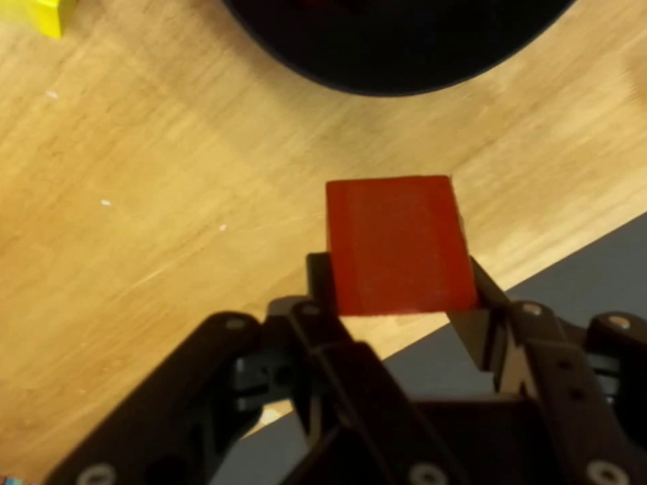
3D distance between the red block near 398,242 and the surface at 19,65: 229 mm
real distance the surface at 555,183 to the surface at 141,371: 363 mm
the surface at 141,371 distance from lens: 426 mm
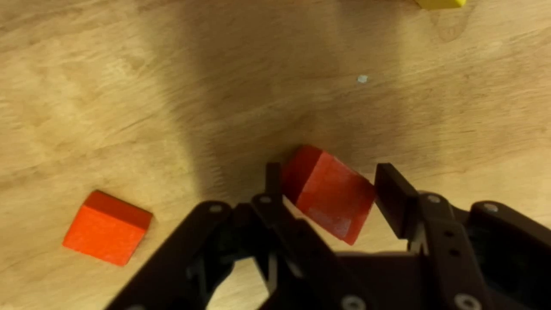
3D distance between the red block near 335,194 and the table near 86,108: 125 mm
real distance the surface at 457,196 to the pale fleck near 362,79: 106 mm
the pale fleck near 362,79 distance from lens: 163 mm
